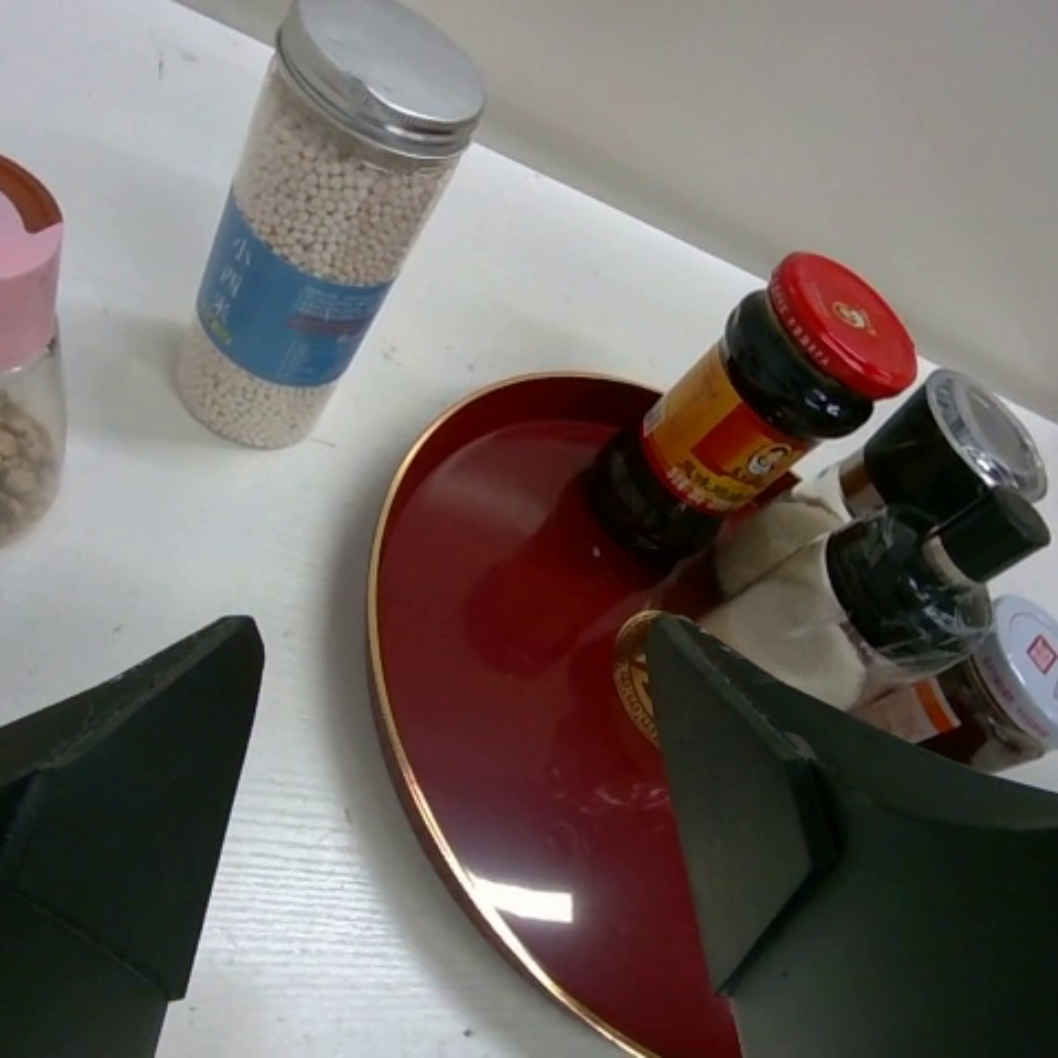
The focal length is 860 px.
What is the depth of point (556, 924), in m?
0.28
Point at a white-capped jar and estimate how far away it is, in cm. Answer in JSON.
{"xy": [369, 109], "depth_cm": 22.1}
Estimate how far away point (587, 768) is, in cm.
32.2
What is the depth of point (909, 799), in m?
0.07
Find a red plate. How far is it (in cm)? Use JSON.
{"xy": [530, 781], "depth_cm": 30.8}
